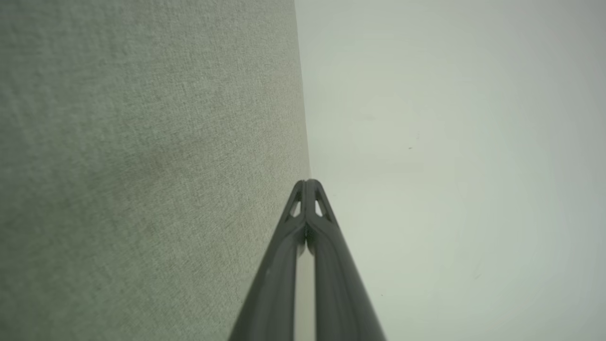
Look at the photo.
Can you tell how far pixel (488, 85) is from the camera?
36.2 cm
